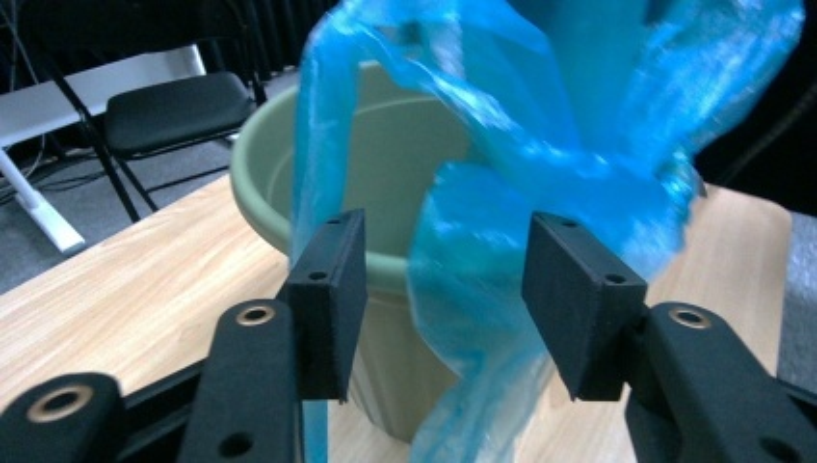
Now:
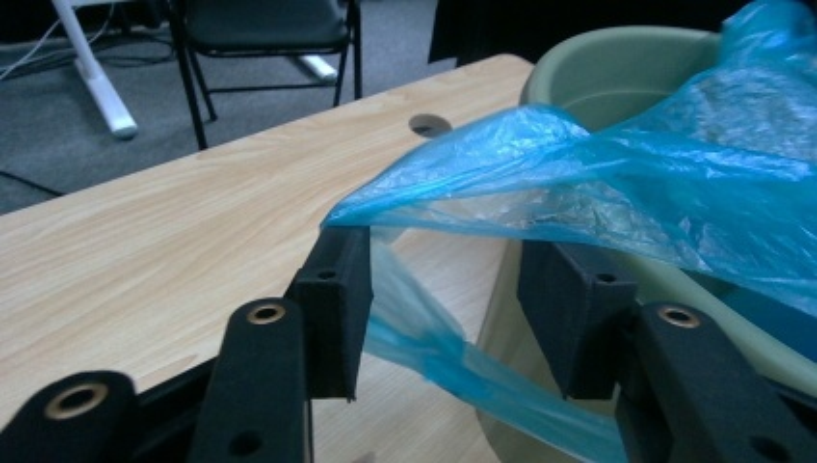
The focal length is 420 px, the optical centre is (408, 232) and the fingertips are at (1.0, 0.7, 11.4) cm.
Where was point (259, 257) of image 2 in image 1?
[159, 310]
